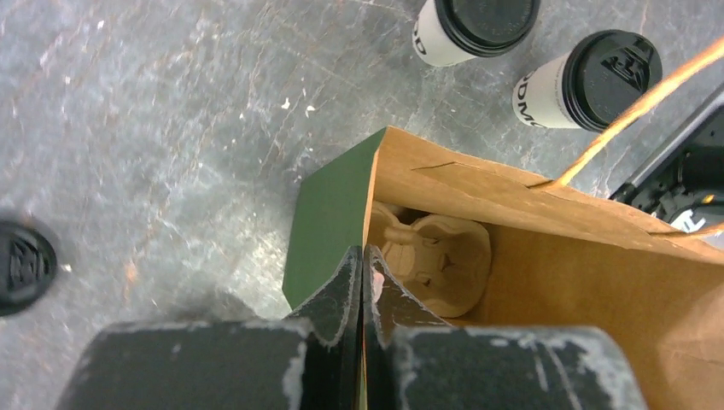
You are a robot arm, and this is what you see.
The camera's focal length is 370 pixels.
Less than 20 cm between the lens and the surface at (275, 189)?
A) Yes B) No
B)
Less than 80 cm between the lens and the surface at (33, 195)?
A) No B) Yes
B)
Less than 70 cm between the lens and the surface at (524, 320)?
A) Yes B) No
A)
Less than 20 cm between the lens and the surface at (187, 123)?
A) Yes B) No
B)
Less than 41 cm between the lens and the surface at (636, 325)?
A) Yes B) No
A)
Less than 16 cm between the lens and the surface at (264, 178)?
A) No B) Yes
A)
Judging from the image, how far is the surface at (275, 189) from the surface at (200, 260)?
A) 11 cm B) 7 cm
A)
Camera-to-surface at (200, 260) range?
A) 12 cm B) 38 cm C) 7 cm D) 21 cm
B)
